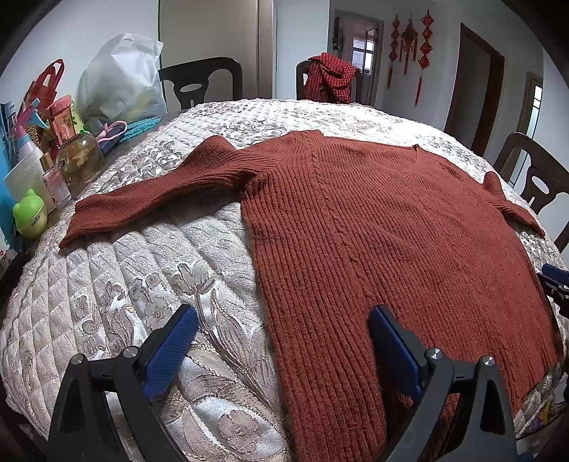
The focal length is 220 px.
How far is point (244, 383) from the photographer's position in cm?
9.2

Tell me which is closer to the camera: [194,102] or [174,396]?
[174,396]

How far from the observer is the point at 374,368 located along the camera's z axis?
0.09 m

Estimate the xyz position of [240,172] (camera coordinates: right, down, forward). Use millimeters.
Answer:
(-35, -63, 181)

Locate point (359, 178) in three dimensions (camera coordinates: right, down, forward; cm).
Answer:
(8.2, -7.0, 21.5)

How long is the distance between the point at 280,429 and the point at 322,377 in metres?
0.03

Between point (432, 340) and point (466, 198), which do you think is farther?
point (466, 198)

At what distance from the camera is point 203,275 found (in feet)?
0.45

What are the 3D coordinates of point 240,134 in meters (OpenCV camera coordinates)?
(-0.068, -0.183, 0.328)

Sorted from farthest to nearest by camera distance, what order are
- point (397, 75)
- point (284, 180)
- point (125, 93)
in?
1. point (397, 75)
2. point (125, 93)
3. point (284, 180)

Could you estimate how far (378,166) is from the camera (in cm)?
24.3

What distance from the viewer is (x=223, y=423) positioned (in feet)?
0.25

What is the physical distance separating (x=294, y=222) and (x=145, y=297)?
4.64 inches

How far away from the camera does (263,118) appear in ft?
1.34

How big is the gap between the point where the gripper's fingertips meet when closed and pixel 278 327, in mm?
24

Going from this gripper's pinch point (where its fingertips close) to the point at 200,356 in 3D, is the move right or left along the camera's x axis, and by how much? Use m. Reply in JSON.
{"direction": "left", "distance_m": 0.042}

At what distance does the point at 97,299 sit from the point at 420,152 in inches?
18.20

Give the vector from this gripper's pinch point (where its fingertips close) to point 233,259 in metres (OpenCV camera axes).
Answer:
(-0.032, -0.025, 0.015)

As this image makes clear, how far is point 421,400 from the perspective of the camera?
4.3cm

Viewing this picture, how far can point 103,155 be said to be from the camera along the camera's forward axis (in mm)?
324

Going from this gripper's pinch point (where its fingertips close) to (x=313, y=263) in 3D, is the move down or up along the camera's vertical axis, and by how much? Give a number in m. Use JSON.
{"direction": "up", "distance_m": 0.023}

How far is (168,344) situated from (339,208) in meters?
0.15

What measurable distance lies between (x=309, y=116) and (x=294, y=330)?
46.4 centimetres

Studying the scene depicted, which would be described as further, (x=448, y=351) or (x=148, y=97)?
(x=148, y=97)

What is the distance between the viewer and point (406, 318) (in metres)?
0.11

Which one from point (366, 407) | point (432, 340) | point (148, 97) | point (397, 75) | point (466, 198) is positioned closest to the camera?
point (366, 407)

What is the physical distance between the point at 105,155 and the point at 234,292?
0.46 meters
